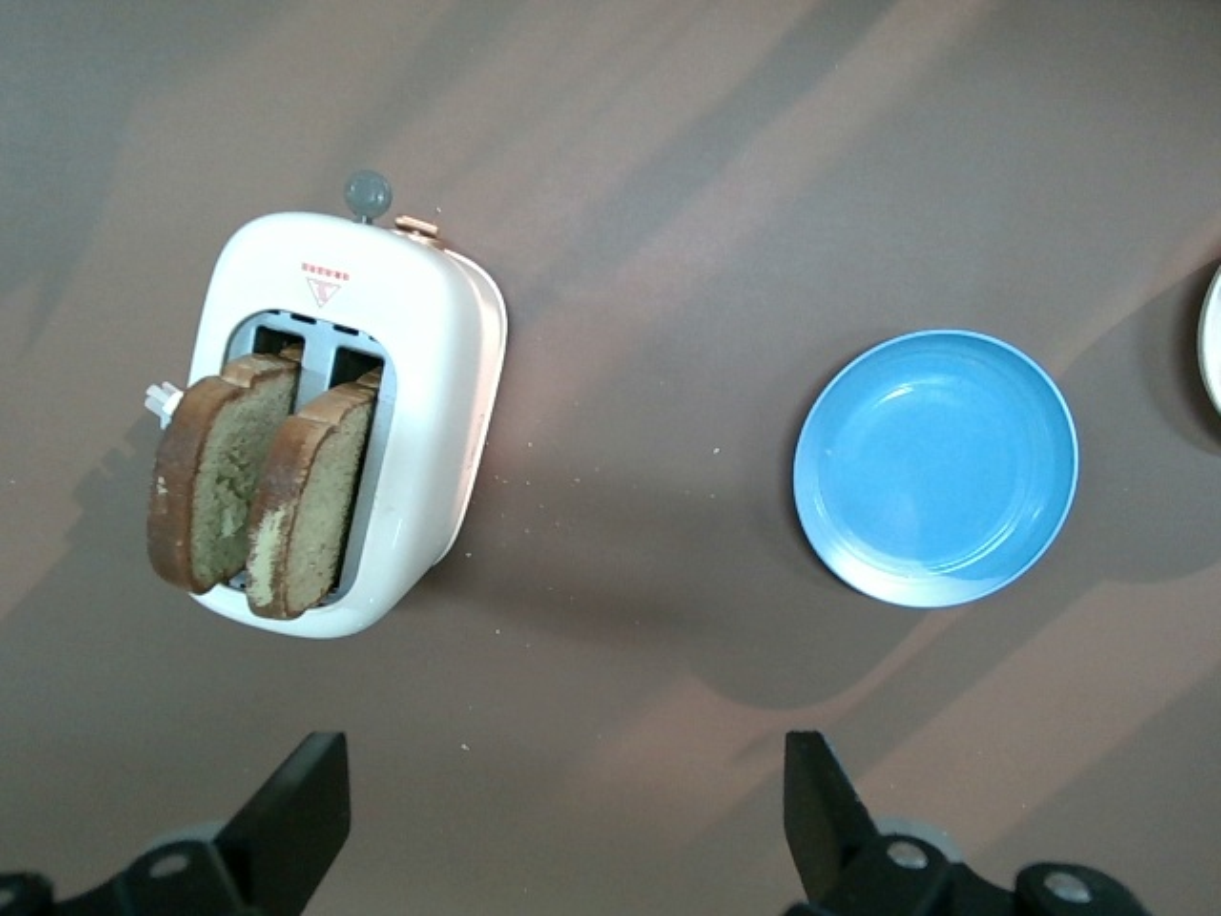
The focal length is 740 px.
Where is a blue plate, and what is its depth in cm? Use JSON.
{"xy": [935, 468], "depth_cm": 53.9}
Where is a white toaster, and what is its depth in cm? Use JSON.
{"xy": [430, 382], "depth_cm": 37.7}
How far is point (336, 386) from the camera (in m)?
0.38
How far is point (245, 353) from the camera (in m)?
0.38
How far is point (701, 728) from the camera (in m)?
0.58
